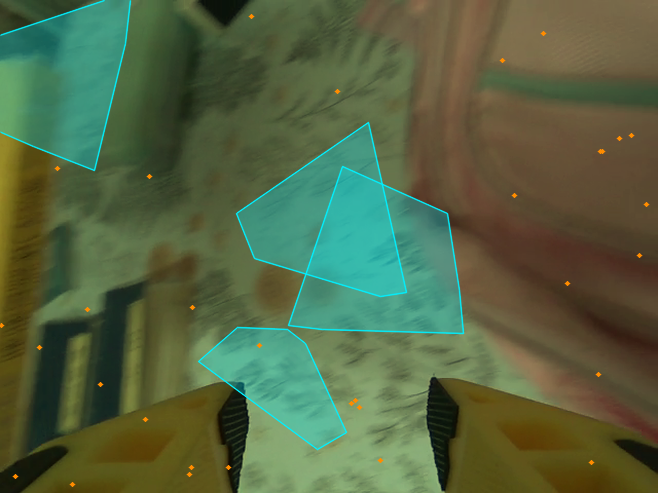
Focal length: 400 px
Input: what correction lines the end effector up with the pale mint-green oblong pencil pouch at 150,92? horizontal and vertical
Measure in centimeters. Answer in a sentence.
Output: Depth aside, aligning with the pale mint-green oblong pencil pouch at 150,92 needs a move of 16.9 centimeters left and 4.4 centimeters up.
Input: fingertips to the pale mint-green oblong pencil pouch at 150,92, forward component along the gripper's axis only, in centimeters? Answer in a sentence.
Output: The along-axis distance from the fingertips to the pale mint-green oblong pencil pouch at 150,92 works out to 32.8 centimeters.
